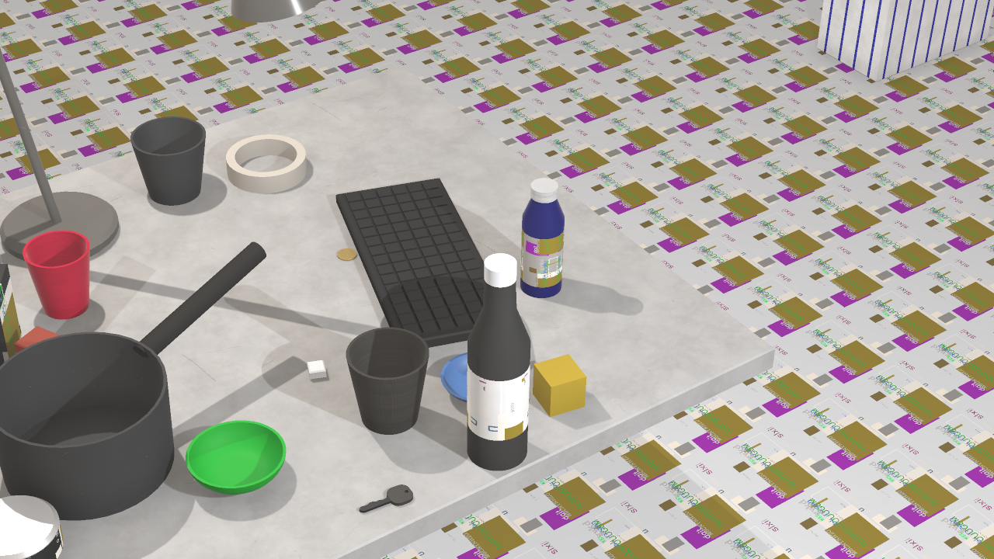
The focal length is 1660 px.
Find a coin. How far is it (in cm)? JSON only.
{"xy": [346, 254], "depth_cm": 191.3}
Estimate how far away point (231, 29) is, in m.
4.11
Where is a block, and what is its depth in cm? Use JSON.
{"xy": [316, 369], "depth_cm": 173.1}
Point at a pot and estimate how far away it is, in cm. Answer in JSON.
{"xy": [96, 406], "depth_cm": 169.0}
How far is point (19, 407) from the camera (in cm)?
163.8
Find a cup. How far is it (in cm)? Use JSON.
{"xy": [60, 272], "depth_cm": 176.3}
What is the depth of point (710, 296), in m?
3.25
